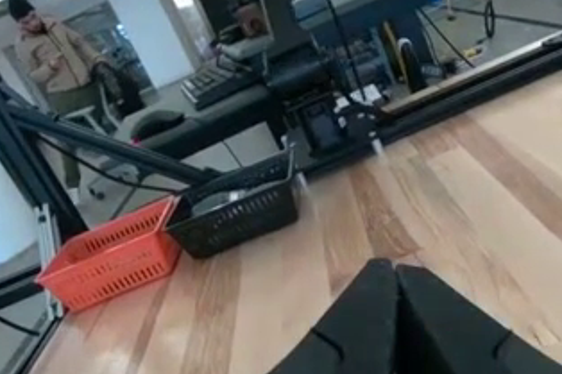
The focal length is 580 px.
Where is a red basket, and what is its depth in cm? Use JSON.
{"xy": [120, 255], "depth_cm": 63.3}
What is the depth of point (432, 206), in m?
0.548
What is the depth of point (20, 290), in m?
0.779
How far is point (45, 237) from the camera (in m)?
0.717
